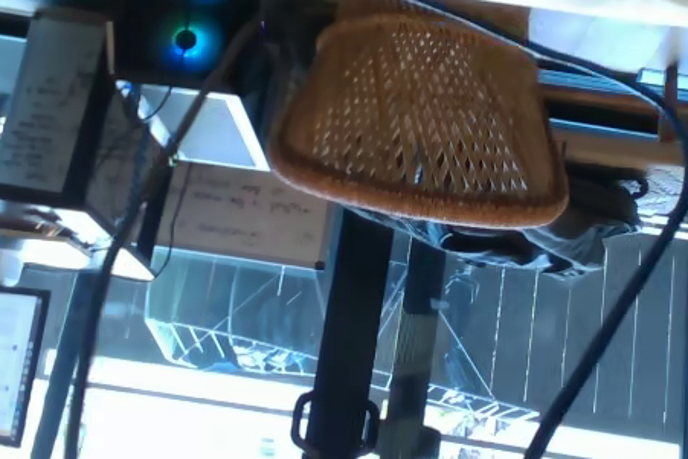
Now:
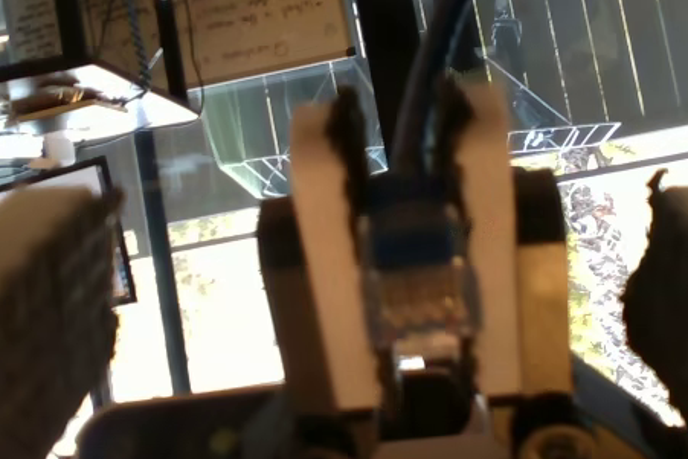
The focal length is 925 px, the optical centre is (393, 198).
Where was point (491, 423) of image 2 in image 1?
out of view
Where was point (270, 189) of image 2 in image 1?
[185, 359]
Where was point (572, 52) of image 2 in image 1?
[512, 327]
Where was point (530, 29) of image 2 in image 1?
[482, 293]
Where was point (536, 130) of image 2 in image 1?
[458, 392]
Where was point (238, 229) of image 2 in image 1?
[134, 382]
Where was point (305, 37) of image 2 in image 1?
[282, 236]
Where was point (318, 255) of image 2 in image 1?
out of view
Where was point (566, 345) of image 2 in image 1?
out of view
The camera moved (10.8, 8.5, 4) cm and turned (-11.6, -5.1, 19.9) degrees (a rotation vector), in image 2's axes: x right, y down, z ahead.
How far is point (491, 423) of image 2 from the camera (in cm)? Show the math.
In image 1: out of view, so can't triangulate
Estimated depth ≈ 12.5 cm
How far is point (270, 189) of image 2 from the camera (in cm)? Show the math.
In image 1: (185, 359)
Lens distortion: small
With the camera's turn undone = (185, 359) rotated by (11.6, 5.1, -19.9) degrees = (305, 218)
Shift in x = 305 - 270 = 35 px
Pixels from centre = 305 - 393 = -88 px
Depth = (focal length * move right - pixels from centre * move ahead) / shift = (925 * 10.8 - (-88) * 4) / 35 = (9990 - (-352)) / 35 = 10342 / 35 = 295.5 cm
